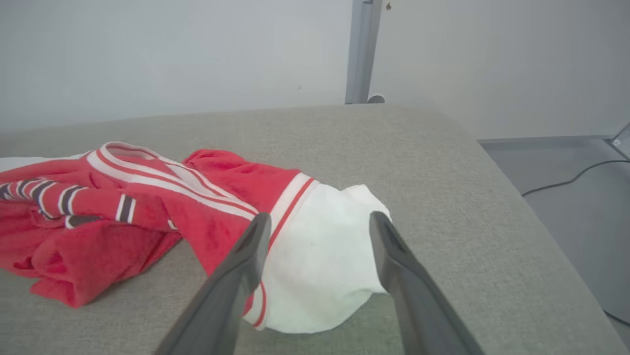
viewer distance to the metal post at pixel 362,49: 499 millimetres
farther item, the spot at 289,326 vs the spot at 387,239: The spot at 289,326
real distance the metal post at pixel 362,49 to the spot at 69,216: 521 millimetres
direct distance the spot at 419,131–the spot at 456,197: 115 millimetres
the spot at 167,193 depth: 158 millimetres
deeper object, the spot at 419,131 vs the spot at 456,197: The spot at 419,131
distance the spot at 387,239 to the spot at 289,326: 108 millimetres
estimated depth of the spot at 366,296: 164 millimetres
